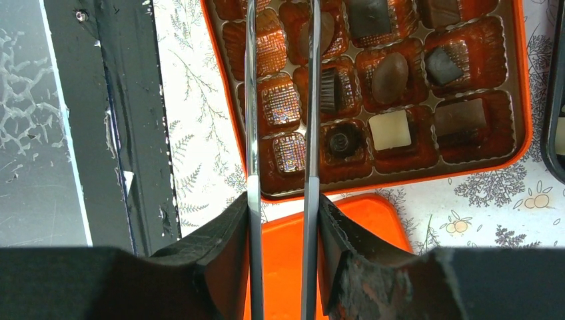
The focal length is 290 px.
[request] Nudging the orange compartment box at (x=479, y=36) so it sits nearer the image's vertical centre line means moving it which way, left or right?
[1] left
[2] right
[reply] [1] left
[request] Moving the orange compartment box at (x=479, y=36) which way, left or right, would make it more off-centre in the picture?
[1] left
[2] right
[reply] [2] right
